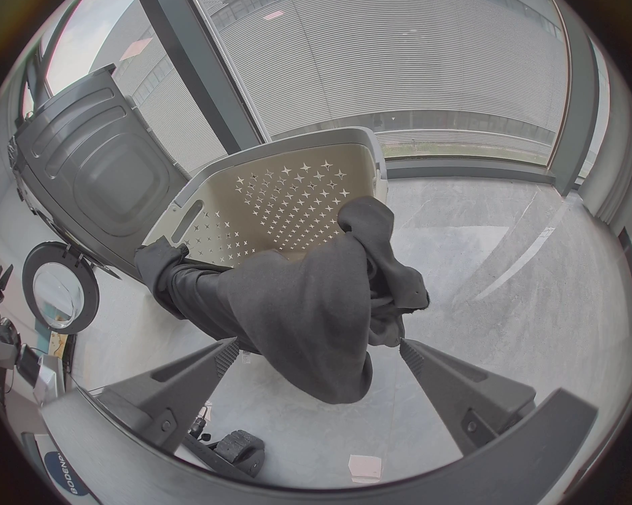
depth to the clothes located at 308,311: 0.085 m.
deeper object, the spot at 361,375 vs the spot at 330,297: The spot at 361,375.
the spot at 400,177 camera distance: 0.634 m.
